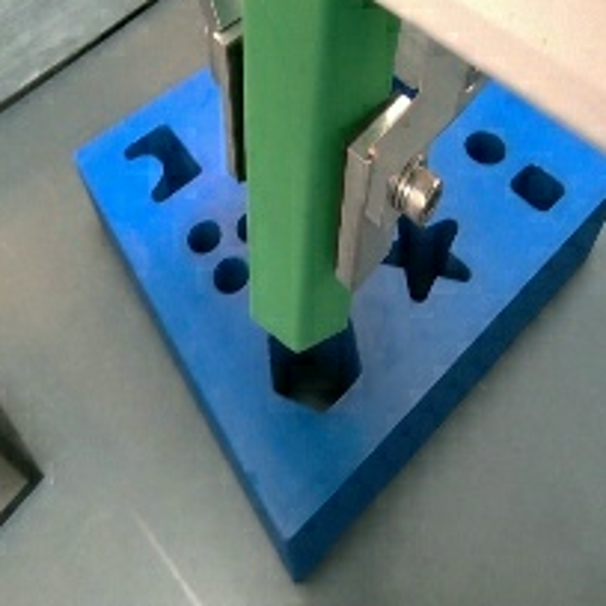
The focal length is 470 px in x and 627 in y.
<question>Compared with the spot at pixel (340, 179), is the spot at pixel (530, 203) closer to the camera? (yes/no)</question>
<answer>no</answer>
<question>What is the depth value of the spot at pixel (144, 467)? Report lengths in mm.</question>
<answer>239</answer>
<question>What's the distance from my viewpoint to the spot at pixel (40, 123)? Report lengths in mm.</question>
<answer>387</answer>
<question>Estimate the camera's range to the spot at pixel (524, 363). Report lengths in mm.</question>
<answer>255</answer>
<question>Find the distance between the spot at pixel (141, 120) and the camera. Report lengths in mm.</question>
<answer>295</answer>
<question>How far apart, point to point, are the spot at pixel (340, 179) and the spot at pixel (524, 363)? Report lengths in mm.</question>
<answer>180</answer>
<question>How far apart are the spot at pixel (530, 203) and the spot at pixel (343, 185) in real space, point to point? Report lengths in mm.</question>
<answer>187</answer>
